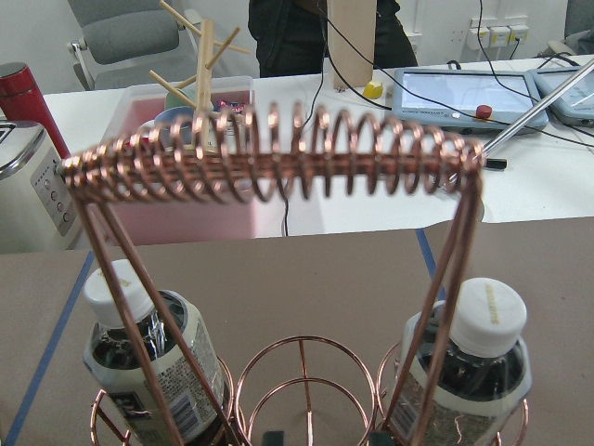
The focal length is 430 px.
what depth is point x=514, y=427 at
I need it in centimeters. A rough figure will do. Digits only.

35

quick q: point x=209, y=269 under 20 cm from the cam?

no

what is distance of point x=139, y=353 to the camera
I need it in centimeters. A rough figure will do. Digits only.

13

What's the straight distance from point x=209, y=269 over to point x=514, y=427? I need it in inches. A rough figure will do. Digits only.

13

